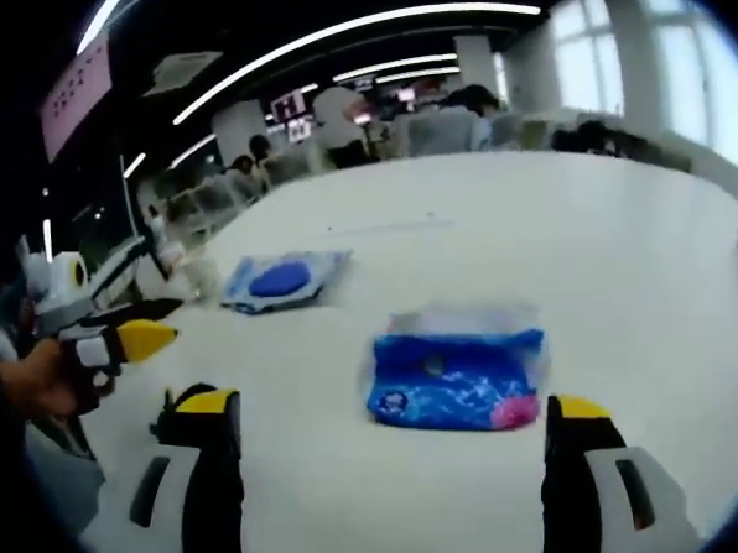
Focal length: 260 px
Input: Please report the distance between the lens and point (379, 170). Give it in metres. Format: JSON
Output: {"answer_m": 0.852}
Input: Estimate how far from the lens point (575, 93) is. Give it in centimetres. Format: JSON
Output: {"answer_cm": 209.1}
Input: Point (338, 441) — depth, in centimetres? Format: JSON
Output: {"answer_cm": 17.5}
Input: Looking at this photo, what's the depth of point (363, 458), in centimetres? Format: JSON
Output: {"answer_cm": 15.9}
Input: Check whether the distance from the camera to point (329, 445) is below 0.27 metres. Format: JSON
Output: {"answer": true}
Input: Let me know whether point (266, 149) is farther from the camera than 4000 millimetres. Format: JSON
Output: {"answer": false}
